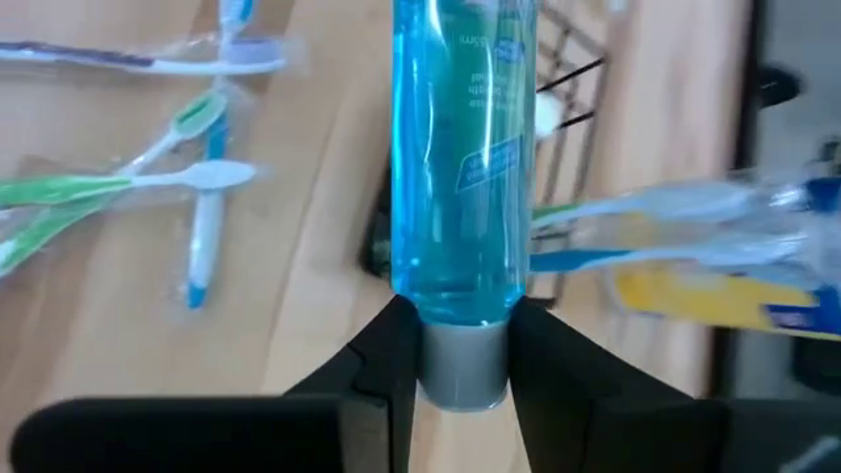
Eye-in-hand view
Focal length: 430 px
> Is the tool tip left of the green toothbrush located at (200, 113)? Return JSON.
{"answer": false}
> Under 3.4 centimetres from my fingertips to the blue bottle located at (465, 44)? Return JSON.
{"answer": false}
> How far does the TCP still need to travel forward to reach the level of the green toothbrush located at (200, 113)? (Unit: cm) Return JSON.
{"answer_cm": 14.1}
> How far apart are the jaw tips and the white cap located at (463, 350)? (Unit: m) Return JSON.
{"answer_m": 0.019}
